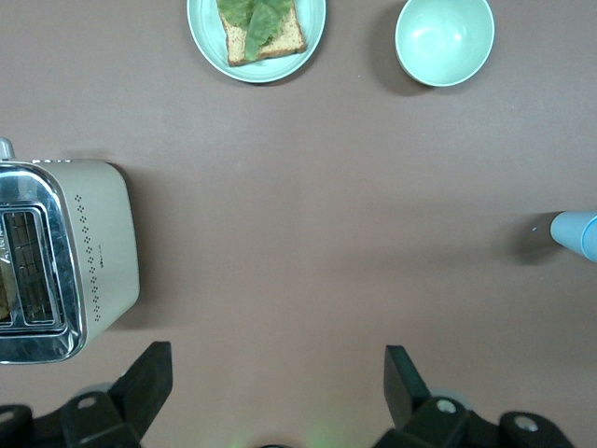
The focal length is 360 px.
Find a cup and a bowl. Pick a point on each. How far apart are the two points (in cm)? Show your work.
Cup: pixel (573, 229), depth ~ 53.7 cm
Bowl: pixel (444, 36), depth ~ 53.2 cm
Gap in the image plane ~ 34.6 cm
Depth gap = 53.7 - 53.2 = 0.5 cm
Total distance = sqrt(gap in the image plane**2 + depth gap**2) = sqrt(34.6**2 + 0.5**2) = 34.6 cm
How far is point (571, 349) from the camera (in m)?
0.637
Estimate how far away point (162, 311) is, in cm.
62.7
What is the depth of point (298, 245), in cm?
60.3
